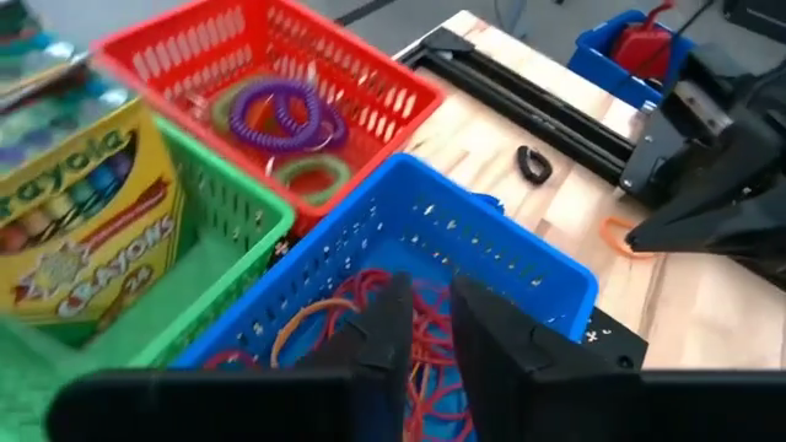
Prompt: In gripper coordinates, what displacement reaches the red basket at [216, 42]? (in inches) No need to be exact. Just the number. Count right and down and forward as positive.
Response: (-5, -3, 7)

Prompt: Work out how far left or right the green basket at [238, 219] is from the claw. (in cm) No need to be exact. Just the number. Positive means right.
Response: -9

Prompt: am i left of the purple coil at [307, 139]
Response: nope

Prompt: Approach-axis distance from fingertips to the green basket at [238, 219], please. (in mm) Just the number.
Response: 81

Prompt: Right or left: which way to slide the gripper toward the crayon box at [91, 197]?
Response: left

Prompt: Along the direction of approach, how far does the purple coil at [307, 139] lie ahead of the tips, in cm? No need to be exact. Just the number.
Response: 13

